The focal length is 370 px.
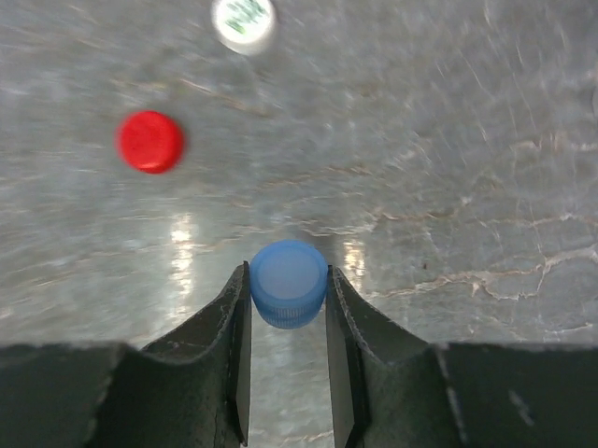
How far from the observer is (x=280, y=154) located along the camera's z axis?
19.3 centimetres

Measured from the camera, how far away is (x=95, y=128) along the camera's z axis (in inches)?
7.70

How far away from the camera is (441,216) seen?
0.19m

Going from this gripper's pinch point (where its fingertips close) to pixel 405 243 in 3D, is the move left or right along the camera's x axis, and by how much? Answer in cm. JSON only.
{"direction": "right", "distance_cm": 5.8}

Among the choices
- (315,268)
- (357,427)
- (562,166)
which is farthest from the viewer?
(562,166)

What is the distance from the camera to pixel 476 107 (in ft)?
0.62

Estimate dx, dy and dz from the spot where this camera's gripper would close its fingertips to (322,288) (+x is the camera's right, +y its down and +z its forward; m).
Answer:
(0.012, 0.004, -0.009)

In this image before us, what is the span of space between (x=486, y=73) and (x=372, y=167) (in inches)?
3.06

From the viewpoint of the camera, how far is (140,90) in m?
0.20

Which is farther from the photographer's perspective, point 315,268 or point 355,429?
point 315,268

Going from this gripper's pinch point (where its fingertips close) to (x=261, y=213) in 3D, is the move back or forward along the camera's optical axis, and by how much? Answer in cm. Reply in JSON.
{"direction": "forward", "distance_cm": 4.4}

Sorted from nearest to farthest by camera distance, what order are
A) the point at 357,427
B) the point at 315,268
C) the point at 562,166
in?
the point at 357,427, the point at 315,268, the point at 562,166

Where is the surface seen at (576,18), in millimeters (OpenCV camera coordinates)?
(145, -107, 188)

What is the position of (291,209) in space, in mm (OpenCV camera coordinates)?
(-3, -8, 193)

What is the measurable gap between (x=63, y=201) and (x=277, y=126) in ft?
0.40

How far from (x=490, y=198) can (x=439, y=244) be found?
0.04 meters

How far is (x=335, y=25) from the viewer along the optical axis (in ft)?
0.63

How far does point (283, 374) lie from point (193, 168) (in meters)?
0.12

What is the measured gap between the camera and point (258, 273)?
142 mm

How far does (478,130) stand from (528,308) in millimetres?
97

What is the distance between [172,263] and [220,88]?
97 millimetres

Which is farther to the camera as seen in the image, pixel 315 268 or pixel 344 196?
pixel 344 196

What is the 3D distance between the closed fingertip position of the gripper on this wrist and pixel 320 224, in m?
0.05

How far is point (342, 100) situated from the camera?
192 mm

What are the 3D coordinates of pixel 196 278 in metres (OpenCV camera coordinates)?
(-0.053, 0.029, 0.194)

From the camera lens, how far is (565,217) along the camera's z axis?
0.19 m

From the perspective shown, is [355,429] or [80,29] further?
[80,29]
